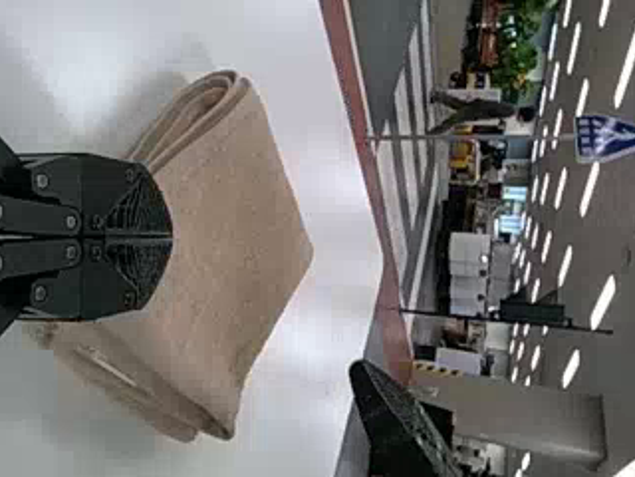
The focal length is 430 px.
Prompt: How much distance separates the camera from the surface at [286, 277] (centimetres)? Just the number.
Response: 34.6

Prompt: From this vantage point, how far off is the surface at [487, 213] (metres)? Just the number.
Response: 8.550

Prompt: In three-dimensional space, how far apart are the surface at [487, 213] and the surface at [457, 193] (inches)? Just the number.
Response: 27.6

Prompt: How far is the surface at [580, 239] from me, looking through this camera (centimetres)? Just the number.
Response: 659.1

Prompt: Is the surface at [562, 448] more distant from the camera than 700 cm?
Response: No.

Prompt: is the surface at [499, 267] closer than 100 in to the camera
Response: No.

